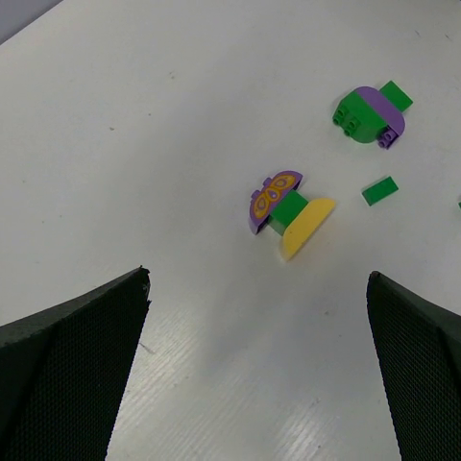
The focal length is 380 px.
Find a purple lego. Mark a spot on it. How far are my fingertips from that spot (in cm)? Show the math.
Where the fingertips would meet: pixel (256, 277), depth ≈ 14.9 cm
Purple lego: pixel (265, 199), depth ≈ 32.9 cm
Forward = object depth - fingertip depth = 32.9 - 14.9 = 18.0 cm
Right of the fingertips ≈ 0.1 cm
Down from the fingertips ≈ -4.7 cm
Distance = √(forward² + right² + down²) = √(18.0² + 0.1² + (-4.7)²) = 18.6 cm
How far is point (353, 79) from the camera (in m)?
0.402
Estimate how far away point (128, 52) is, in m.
0.385
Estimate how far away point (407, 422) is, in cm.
10.4
